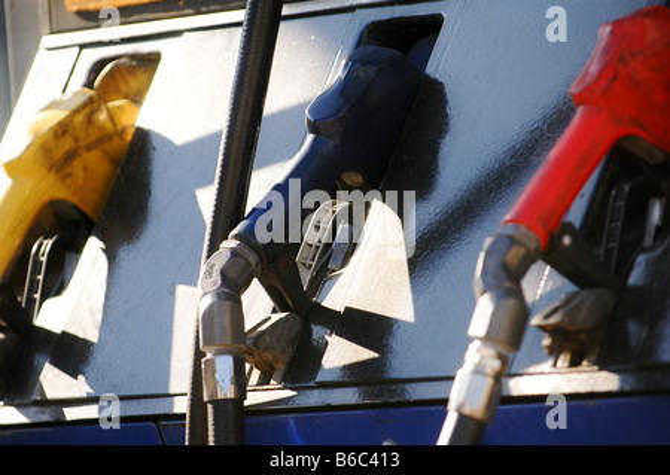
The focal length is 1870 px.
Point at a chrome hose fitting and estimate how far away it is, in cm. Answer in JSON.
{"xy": [225, 319], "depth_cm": 163.0}
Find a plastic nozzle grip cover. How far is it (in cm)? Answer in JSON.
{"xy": [341, 137], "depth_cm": 179.4}
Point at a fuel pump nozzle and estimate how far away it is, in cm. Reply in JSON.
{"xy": [316, 166], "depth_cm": 177.9}
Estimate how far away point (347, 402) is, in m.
1.669
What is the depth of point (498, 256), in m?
1.494
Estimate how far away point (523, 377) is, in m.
1.568
